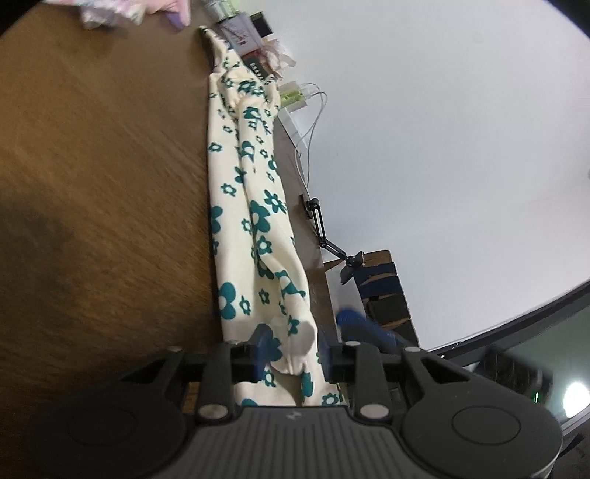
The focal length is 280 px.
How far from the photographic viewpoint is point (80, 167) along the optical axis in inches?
3.79

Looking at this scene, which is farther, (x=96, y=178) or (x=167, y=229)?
(x=167, y=229)

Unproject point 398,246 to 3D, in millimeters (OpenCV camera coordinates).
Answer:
(476, -90, 1202)

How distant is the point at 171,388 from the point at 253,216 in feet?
0.538

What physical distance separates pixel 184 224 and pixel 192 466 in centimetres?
15.7

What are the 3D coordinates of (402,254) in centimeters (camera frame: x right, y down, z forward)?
(48.9, -5.1, 118.2)

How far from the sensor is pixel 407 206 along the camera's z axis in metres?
1.116

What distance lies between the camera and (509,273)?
0.961 meters

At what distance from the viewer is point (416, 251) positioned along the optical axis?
3.786 feet

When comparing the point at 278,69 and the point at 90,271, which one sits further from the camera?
the point at 278,69

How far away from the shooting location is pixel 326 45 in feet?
1.742

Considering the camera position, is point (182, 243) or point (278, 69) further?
point (278, 69)

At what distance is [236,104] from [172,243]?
0.708 ft

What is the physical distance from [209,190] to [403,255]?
1.120 meters

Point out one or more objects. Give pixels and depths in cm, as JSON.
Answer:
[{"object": "brown wooden table", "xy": [111, 184], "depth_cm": 11.6}, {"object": "white cuff", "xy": [302, 339], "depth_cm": 16.2}, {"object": "cardboard box", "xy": [384, 287], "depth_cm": 96.6}]

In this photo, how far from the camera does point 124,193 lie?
124 millimetres

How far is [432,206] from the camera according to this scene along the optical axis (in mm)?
1117

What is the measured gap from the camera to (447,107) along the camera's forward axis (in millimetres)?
686
